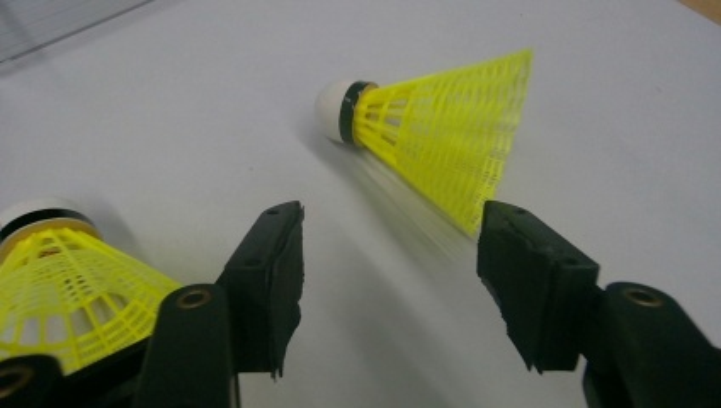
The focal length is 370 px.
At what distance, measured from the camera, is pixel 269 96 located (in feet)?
0.568

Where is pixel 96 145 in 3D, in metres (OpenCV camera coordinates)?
(-0.112, -0.026, 0.156)

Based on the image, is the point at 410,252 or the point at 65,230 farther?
the point at 410,252

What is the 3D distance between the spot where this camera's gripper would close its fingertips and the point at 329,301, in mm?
39

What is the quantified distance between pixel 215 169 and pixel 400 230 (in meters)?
0.081

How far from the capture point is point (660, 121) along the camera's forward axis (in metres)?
0.181

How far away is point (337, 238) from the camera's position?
144 millimetres

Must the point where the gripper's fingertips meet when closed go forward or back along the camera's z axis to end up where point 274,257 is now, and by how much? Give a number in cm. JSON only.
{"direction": "back", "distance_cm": 3.9}

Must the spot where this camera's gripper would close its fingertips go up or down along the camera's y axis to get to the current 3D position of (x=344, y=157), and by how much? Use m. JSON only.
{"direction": "up", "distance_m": 0.029}

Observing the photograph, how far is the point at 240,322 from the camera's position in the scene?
0.069 metres

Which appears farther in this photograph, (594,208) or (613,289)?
(594,208)

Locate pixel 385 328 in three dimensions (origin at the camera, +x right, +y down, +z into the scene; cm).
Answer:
(0.9, 4.4, 13.0)

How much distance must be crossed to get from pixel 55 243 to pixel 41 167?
0.210ft

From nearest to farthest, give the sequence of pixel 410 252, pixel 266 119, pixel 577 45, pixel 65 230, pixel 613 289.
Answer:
pixel 613 289
pixel 65 230
pixel 410 252
pixel 266 119
pixel 577 45

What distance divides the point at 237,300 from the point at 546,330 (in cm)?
6.0

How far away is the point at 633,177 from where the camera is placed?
165mm

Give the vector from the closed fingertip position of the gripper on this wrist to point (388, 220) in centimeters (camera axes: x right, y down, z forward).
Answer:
(0.3, -0.2, 3.6)

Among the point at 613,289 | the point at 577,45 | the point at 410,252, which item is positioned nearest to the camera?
the point at 613,289

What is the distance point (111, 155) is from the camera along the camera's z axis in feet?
0.507

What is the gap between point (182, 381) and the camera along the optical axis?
0.161 ft

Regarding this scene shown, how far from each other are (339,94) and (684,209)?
157mm

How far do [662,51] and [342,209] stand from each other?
0.202 metres

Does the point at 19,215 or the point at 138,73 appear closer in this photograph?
the point at 19,215

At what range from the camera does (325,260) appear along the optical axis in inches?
5.51

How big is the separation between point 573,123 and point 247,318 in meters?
0.175

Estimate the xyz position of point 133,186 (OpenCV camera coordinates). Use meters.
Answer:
(-0.091, -0.008, 0.149)

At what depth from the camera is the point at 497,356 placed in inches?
5.05
